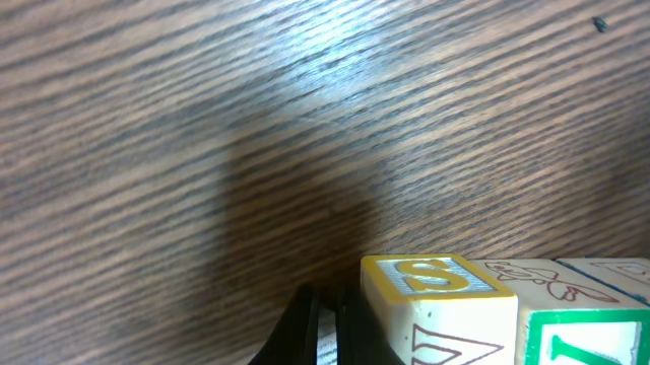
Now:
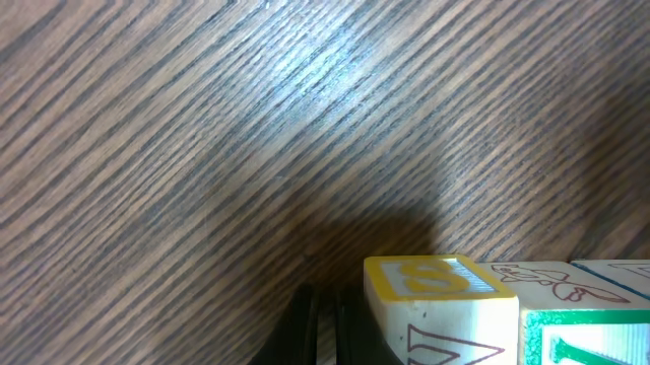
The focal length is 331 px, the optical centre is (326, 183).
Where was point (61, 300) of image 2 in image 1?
[53, 171]
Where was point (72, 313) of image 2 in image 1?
[61, 189]
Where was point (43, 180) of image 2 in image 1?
[76, 33]
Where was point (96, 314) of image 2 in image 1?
[89, 199]
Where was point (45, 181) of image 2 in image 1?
[78, 35]
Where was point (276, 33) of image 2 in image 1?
out of view
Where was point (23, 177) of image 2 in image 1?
[54, 21]
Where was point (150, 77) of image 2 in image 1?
out of view
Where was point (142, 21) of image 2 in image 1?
out of view
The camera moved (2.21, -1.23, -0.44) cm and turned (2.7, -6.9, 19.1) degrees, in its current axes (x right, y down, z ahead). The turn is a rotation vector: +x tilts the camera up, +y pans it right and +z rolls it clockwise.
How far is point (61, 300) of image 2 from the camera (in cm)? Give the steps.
Match in image 1: (53, 171)
Lens distortion: small
Corrected for the turn = (53, 171) rotated by (-2.7, 6.9, -19.1) degrees = (125, 263)
Parallax in x = 125 - 61 = 64 px
Pixels from centre = 125 - 326 = -201 px
Depth = (focal length * move right - pixels from centre * move ahead) / parallax = (331 * 2.21 - (-201) * (-0.44)) / 64 = (731.51 - 88.44) / 64 = 643.07 / 64 = 10.0 cm
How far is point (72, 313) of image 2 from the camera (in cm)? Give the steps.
Match in image 1: (61, 189)
Lens distortion: small
Corrected for the turn = (61, 189) rotated by (-2.7, 6.9, -19.1) degrees = (136, 277)
Parallax in x = 136 - 72 = 64 px
Pixels from centre = 136 - 326 = -190 px
Depth = (focal length * move right - pixels from centre * move ahead) / parallax = (331 * 2.21 - (-190) * (-0.44)) / 64 = (731.51 - 83.6) / 64 = 647.91 / 64 = 10.1 cm
